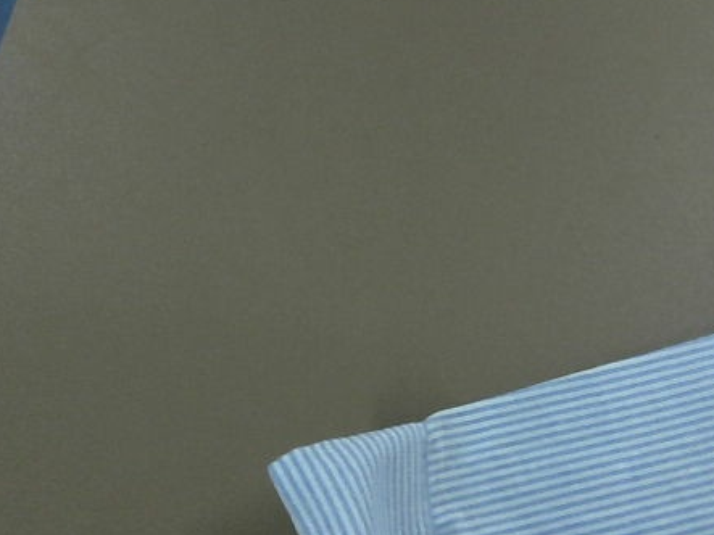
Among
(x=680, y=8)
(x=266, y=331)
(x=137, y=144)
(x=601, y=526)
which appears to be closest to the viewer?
(x=601, y=526)

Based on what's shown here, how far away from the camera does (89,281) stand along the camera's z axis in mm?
207

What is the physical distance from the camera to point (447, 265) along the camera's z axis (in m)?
0.211

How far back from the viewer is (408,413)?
0.639 feet

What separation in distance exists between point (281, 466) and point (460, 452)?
0.045 metres

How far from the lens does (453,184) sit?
0.221 meters

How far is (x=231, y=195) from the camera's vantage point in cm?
21.8

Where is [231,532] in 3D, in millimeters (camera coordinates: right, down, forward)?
(-31, 65, 182)

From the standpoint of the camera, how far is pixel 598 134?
22.9 cm

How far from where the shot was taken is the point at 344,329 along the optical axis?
0.203 m

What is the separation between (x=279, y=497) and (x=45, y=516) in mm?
57

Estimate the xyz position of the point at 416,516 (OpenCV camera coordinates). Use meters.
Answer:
(0.014, 0.060, 0.178)

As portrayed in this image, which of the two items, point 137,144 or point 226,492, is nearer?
point 226,492

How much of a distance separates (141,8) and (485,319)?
145 mm

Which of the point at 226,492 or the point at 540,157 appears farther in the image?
the point at 540,157

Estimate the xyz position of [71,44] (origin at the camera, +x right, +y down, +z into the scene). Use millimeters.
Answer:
(-87, -68, 236)

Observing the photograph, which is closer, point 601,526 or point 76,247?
point 601,526

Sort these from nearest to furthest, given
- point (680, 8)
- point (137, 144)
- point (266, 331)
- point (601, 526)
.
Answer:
1. point (601, 526)
2. point (266, 331)
3. point (137, 144)
4. point (680, 8)

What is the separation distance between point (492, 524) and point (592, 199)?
0.100m

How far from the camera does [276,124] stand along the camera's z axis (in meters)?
0.227

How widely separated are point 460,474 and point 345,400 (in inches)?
1.39

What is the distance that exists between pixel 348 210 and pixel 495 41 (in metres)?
0.076

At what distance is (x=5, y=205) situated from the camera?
215 mm
